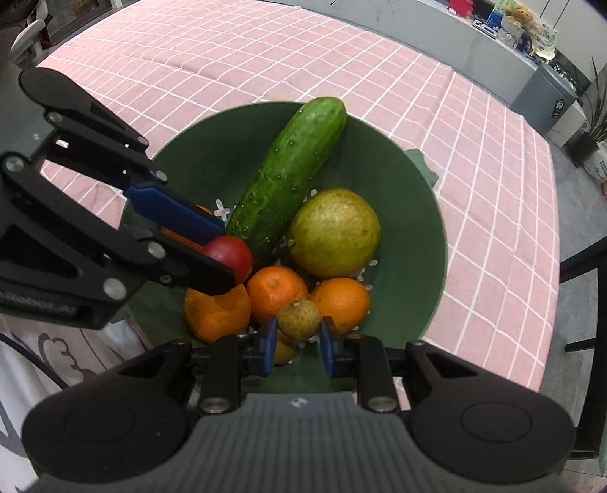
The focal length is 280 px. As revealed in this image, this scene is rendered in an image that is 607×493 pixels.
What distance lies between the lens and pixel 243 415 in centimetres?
5.0

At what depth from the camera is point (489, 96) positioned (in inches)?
13.85

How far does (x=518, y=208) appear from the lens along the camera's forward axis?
25.7 centimetres

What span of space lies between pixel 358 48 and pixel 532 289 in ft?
1.352

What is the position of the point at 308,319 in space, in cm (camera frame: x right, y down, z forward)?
(0.5, 3.2, 14.0)

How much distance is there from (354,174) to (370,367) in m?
0.150

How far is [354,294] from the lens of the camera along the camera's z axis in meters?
0.174

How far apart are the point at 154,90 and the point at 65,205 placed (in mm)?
306

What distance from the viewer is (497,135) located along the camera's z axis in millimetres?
307

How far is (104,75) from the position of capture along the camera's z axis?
0.298 m

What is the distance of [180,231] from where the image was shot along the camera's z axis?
0.473 ft

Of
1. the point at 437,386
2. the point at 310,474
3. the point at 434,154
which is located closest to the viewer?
the point at 310,474

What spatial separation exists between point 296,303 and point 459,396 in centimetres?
10.1

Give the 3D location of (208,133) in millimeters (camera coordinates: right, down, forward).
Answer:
(-65, -88, 183)

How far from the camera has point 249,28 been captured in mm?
359

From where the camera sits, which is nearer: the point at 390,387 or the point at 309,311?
the point at 390,387

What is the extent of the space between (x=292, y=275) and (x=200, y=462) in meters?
0.146

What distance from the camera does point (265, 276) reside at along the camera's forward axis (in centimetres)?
17.6

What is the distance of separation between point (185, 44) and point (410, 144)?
372mm

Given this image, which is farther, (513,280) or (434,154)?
(434,154)

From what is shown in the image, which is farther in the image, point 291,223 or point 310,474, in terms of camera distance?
point 291,223

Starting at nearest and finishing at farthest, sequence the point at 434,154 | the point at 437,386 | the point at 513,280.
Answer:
the point at 437,386 → the point at 513,280 → the point at 434,154

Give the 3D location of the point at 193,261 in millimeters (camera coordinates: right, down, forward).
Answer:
(-44, 2, 113)
